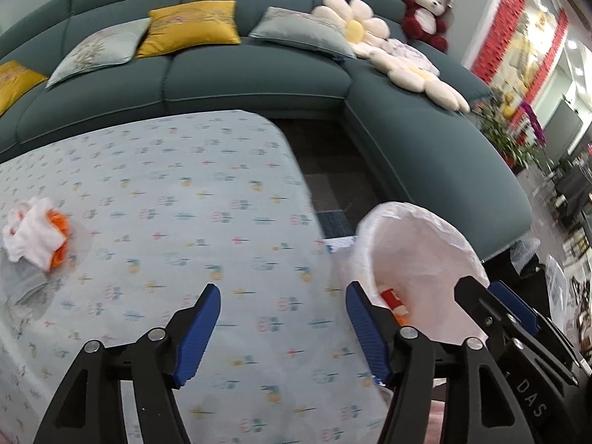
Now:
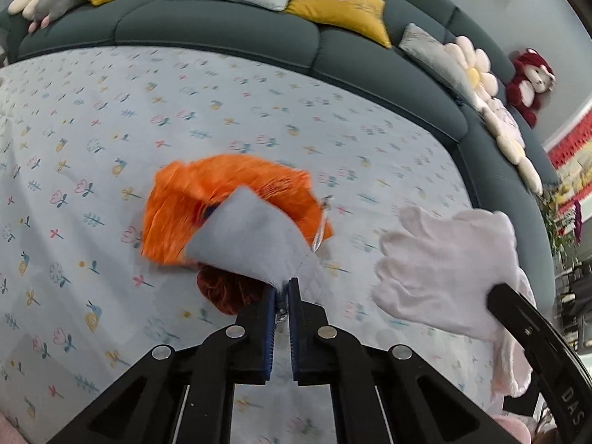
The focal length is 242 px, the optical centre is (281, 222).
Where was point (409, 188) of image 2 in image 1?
[170, 184]
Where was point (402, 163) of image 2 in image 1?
[171, 163]
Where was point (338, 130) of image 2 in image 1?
[111, 166]
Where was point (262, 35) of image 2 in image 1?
[114, 93]
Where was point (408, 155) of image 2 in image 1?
[184, 150]
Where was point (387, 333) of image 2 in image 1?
[122, 324]
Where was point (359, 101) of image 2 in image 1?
[147, 124]
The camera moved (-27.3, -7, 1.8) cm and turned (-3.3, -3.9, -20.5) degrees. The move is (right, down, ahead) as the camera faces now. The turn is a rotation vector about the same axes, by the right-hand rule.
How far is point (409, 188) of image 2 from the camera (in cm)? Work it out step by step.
In image 1: (170, 184)
Lens distortion: too large to triangulate
Depth by eye ≈ 29.0 cm
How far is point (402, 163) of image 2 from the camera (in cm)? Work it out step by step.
In image 1: (171, 163)
Lens distortion: too large to triangulate
Depth by eye ≈ 31.1 cm
